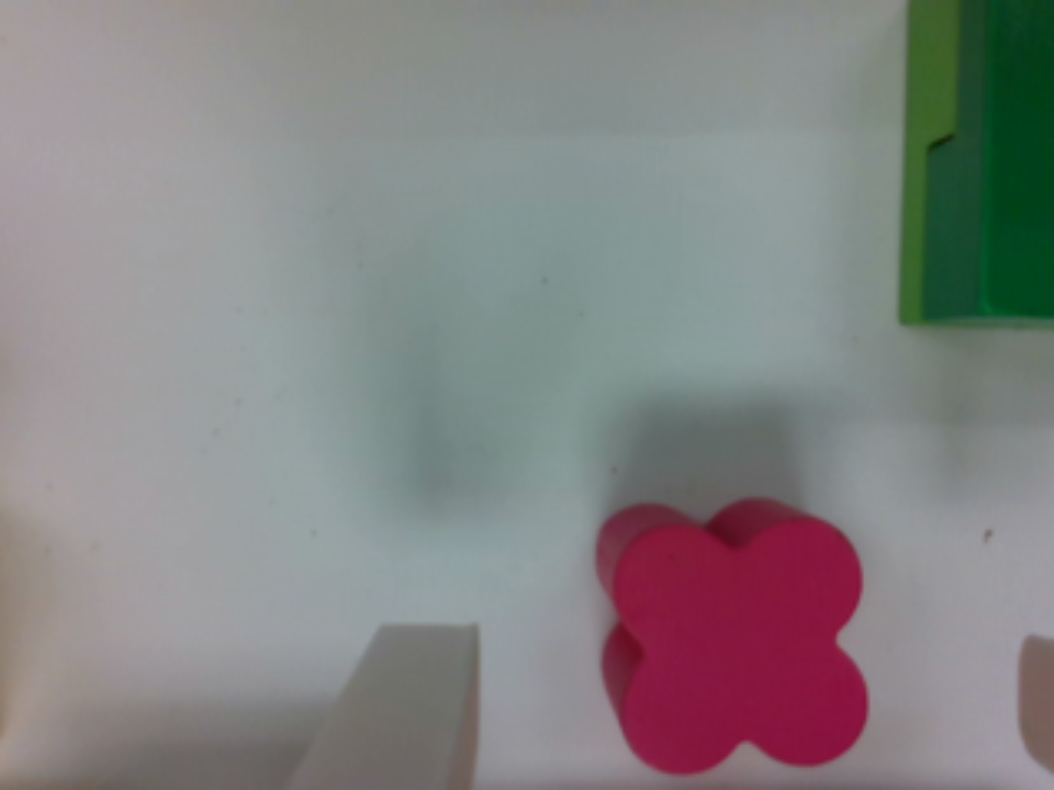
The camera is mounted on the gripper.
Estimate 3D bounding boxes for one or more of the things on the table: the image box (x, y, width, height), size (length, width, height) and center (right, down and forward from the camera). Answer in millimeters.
- pink flower-shaped block: [596, 500, 274, 274], [40, 40, 25], [33, 39, 173] mm

